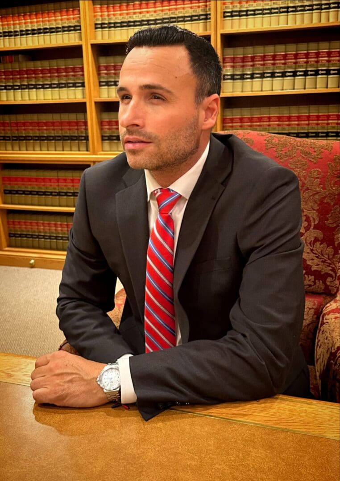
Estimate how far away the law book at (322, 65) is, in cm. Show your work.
Edges: (324, 42), (321, 88)
Actual size ≈ 29.6 cm
Apparent size = √((324 - 321)² + (88 - 42)²) = 46 px
Focal length ≈ 460 px
Depth = focal length × actual size / apparent size = 460 × 29.6 / 46 = 296.0 cm
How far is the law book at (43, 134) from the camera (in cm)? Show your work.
Edges: (43, 114), (43, 151)
Actual size ≈ 29.7 cm
Apparent size = 151 - 114 = 37 px
Depth = focal length × actual size / apparent size = 460 × 29.7 / 37 = 369.2 cm
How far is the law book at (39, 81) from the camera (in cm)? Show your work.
Edges: (38, 61), (39, 100)
Actual size ≈ 30.1 cm
Apparent size = √((39 - 38)² + (100 - 61)²) = 39 px
Depth = focal length × actual size / apparent size = 460 × 30.1 / 39 = 355.0 cm
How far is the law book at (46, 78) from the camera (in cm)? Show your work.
Edges: (46, 61), (46, 100)
Actual size ≈ 30.1 cm
Apparent size = 100 - 61 = 39 px
Depth = focal length × actual size / apparent size = 460 × 30.1 / 39 = 355.0 cm
